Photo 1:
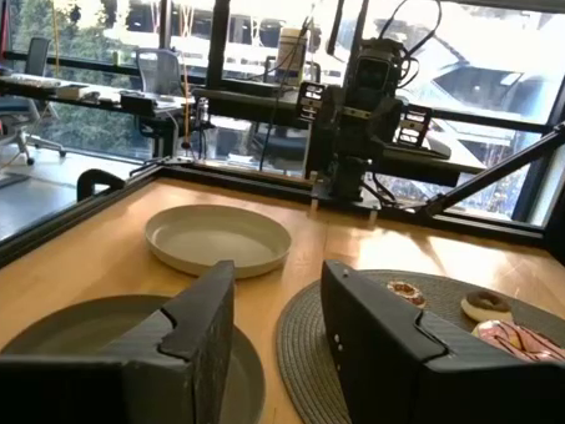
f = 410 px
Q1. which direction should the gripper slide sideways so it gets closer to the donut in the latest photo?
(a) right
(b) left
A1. (a) right

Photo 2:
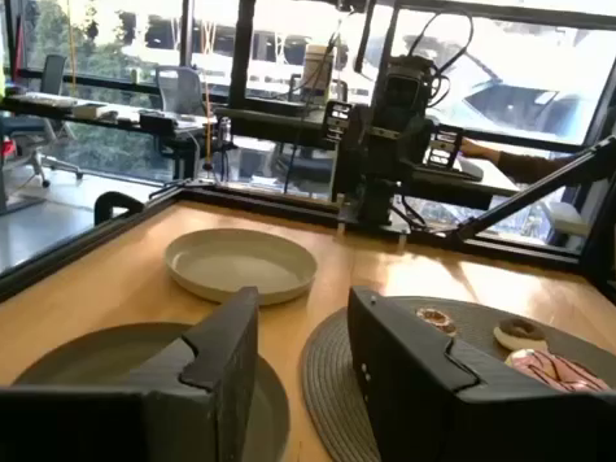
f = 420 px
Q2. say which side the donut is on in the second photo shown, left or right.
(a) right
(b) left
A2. (a) right

